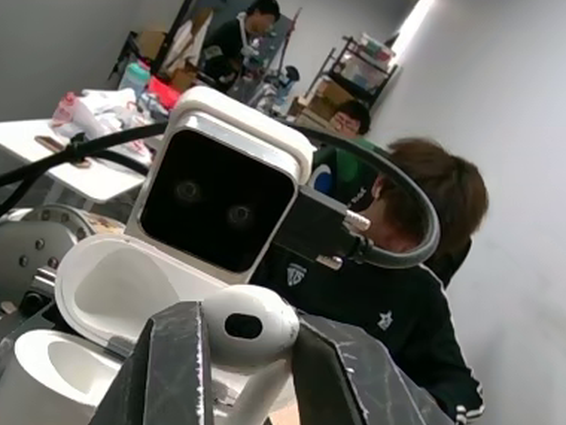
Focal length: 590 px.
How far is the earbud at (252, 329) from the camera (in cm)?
9.8
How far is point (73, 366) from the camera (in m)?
0.144
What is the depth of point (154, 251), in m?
0.176
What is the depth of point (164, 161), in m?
0.168
